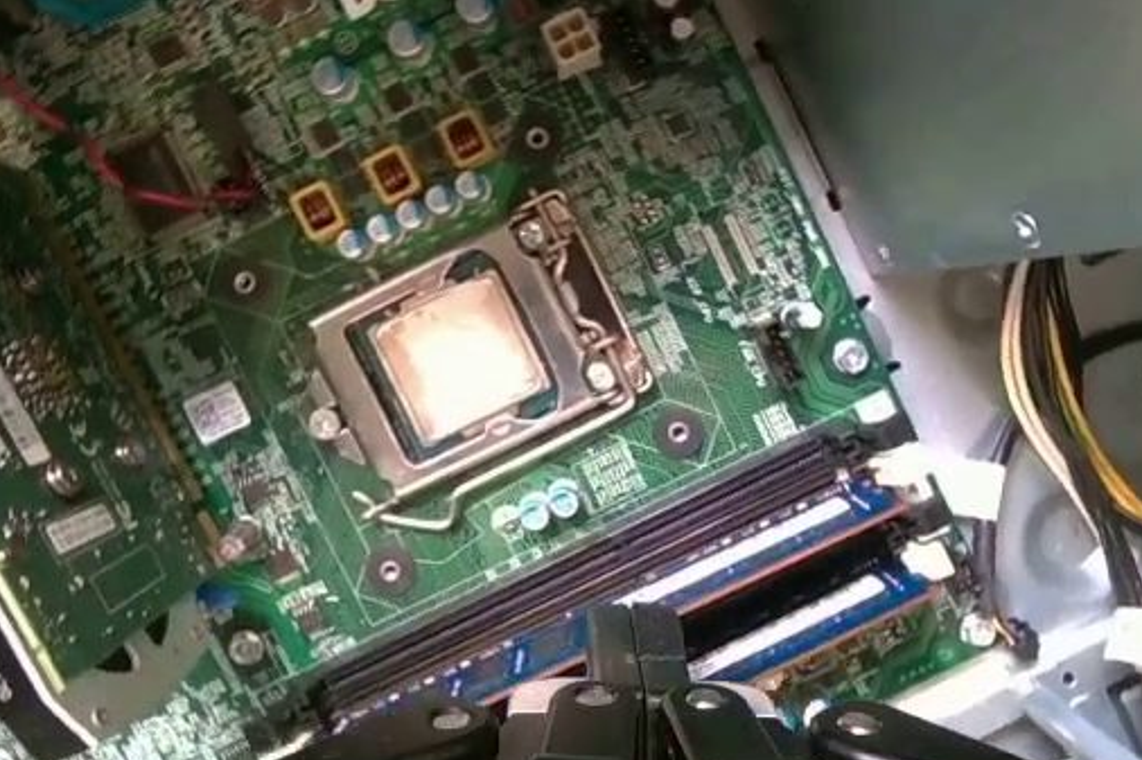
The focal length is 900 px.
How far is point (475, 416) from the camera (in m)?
0.203
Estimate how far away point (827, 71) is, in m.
0.185
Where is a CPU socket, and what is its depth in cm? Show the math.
Pixel: (470, 366)
Endpoints: (335, 446), (610, 295)
Span in pixels = sqrt((610 - 335)**2 + (446 - 295)**2) = 314 px
Real span ~ 7.2 cm
Depth = focal length * real span / span in pixels = 900 * 7.2 / 314 = 20.6 cm
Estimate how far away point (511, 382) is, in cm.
20.2
